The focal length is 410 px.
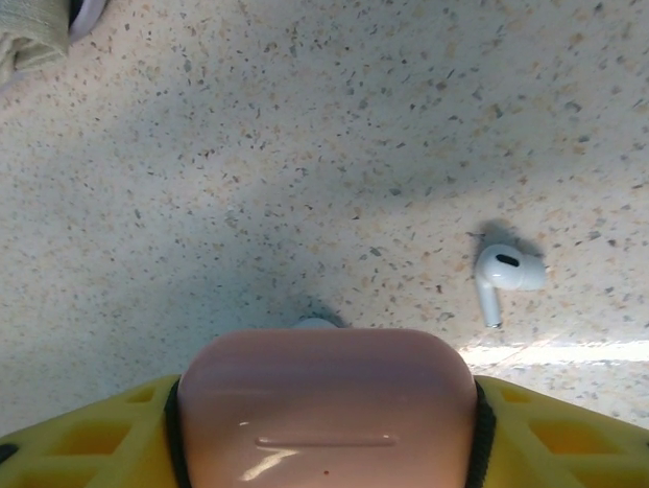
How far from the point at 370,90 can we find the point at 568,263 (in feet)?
0.307

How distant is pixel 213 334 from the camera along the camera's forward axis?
0.738 feet

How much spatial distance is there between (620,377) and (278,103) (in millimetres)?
165

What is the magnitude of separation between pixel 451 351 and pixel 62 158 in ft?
0.815

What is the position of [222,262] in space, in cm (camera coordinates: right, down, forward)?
(-5.2, 1.0, 20.7)

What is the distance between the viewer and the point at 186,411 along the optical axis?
7.6 centimetres

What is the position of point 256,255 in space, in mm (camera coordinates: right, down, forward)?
(-33, 6, 197)

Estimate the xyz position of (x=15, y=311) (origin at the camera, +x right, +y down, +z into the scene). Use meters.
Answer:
(-0.240, 0.053, 0.312)

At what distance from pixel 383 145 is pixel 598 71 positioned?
0.070 m

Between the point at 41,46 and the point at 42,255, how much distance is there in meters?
0.146

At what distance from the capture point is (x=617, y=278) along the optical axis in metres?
0.136

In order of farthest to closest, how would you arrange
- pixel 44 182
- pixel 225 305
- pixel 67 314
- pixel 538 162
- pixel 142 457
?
pixel 67 314
pixel 44 182
pixel 225 305
pixel 538 162
pixel 142 457

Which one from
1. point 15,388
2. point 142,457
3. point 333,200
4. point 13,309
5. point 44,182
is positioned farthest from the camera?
point 15,388

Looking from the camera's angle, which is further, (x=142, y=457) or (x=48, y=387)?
(x=48, y=387)

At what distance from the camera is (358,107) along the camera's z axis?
156 millimetres

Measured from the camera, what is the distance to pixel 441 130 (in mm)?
146

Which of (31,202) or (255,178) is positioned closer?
(255,178)

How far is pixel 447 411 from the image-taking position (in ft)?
0.246

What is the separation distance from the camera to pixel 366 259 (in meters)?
0.173

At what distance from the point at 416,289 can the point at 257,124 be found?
97 mm

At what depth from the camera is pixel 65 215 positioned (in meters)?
0.251

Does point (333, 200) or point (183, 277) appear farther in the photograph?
point (183, 277)

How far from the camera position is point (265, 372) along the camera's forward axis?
0.076 metres
